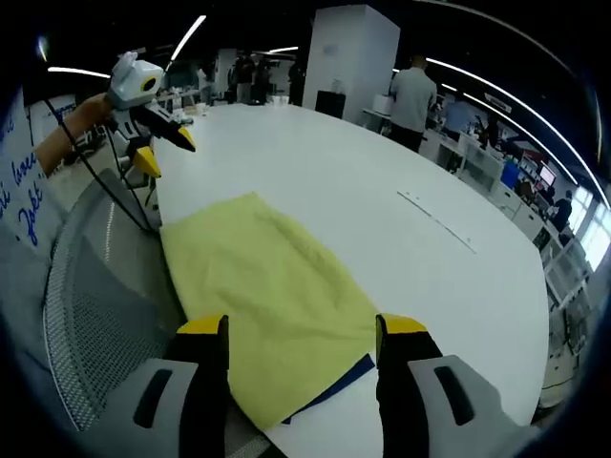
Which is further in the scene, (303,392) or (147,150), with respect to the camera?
(147,150)

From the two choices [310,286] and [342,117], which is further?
[342,117]

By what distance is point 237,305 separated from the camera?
0.756 ft

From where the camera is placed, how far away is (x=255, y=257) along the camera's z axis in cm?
29.3

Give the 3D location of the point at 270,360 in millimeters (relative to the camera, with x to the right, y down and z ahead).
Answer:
(-34, 141, 183)

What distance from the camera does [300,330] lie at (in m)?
0.216

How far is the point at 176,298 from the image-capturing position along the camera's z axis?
0.758 ft

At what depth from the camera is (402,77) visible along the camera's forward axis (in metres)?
1.372

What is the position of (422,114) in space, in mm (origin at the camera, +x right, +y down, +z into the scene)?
(1178, -1127, 1492)

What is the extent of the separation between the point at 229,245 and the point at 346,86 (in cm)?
297.7

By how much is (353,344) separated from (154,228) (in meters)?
0.395

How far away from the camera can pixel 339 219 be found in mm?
403

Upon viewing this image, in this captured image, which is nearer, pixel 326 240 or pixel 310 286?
pixel 310 286

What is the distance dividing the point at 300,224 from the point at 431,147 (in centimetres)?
231.1

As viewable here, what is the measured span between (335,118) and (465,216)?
1076mm

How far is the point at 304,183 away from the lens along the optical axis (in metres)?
0.495

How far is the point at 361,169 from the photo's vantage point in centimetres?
61.5

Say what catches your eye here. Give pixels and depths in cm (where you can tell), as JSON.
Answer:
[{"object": "table", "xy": [448, 277], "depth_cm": 31.4}, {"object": "template", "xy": [336, 385], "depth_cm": 17.4}, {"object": "grey mesh chair", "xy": [95, 305]}]
